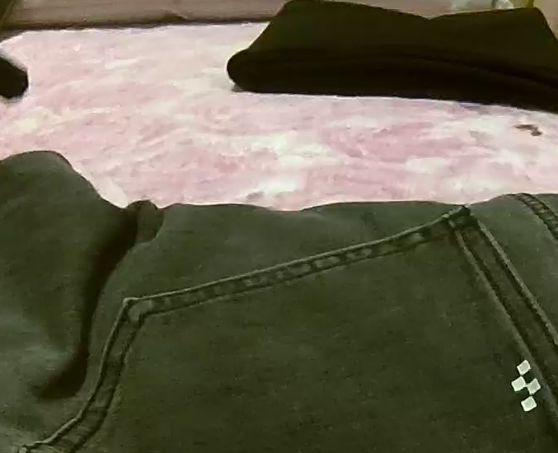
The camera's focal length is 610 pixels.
Check whether the distance from the camera to point (79, 52) exceeds 40 cm. Return a boolean.
Answer:
true
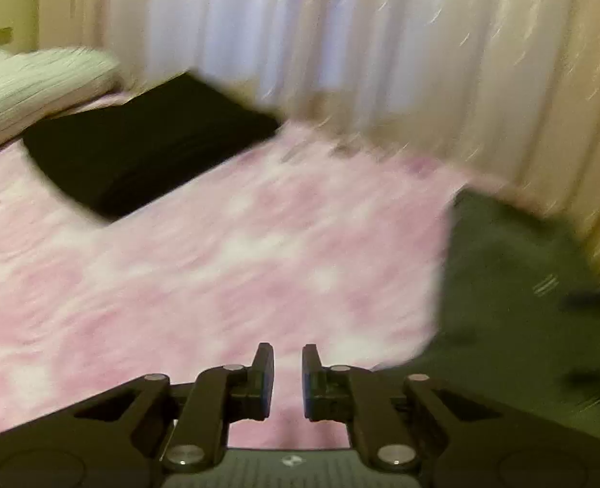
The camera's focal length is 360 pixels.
Check whether the distance from the camera to point (296, 85) exceeds 43 cm. Return a boolean.
Answer:
true
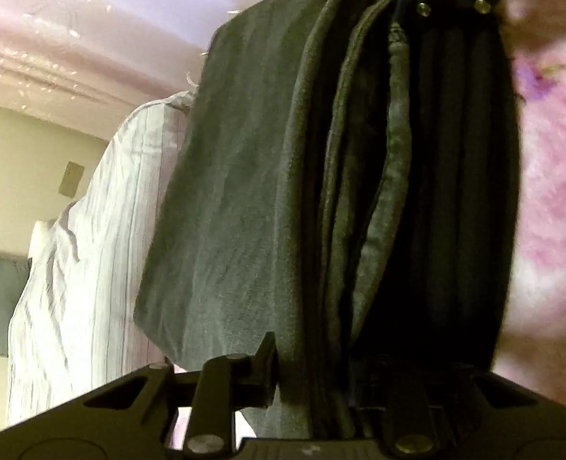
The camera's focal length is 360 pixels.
Check whether the distance from the camera to point (223, 282) exceeds 10 cm. Return a boolean.
Answer:
true
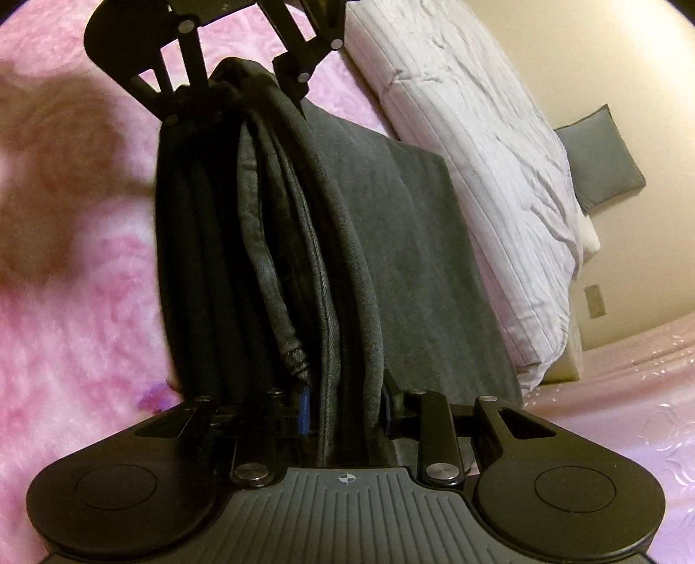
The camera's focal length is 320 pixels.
Check whether the distance from the camera to point (549, 525) exceeds 2 cm. Return a boolean.
Answer:
true
